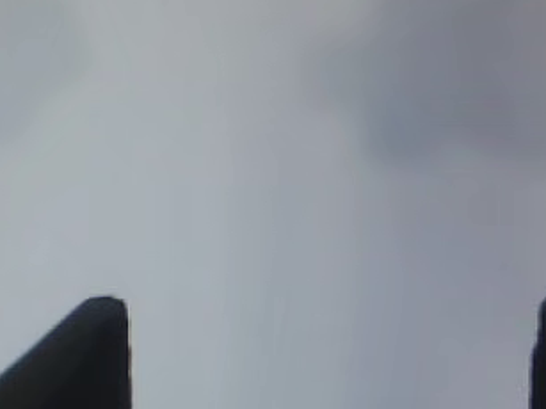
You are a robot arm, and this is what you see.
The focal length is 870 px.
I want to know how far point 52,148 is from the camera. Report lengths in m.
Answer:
It's 0.289 m away.
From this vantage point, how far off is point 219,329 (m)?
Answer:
Looks like 0.295 m.
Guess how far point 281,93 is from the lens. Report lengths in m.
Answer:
About 0.295 m.
